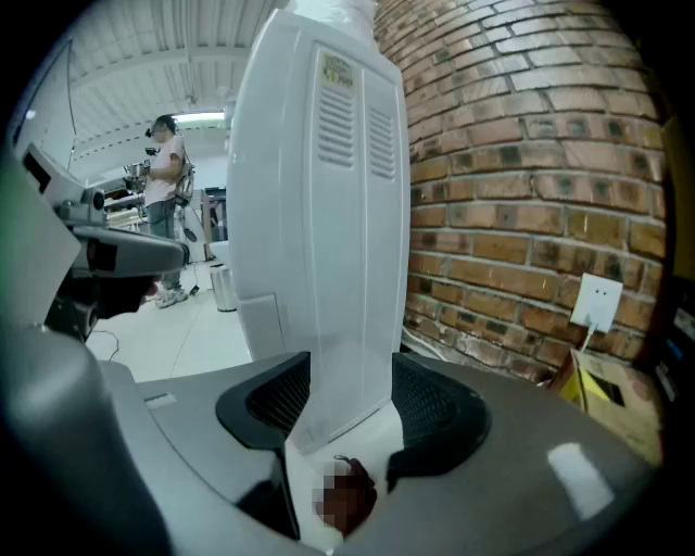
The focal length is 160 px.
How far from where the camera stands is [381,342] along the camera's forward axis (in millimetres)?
296

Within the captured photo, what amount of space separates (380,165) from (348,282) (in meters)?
0.18

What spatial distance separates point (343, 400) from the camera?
0.27 m

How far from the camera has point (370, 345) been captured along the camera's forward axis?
279 mm

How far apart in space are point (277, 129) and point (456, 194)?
1.206ft

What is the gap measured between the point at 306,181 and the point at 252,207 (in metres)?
0.06

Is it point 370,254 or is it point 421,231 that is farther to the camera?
point 421,231

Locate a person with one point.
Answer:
(167, 175)

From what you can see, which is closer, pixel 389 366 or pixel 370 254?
pixel 370 254

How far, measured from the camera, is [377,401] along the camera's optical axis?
348 millimetres

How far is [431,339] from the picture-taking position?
419 mm

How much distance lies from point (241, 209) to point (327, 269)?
0.375 ft

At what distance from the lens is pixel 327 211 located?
0.601ft

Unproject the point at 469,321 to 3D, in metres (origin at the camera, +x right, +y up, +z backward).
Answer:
(0.280, -0.115, -0.326)

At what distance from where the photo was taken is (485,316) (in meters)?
0.29

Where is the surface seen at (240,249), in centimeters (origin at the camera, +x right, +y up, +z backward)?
(-10.4, 2.3, -13.8)

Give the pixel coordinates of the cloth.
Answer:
(353, 496)

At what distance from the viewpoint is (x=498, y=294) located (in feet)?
0.88

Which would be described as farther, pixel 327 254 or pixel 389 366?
pixel 389 366
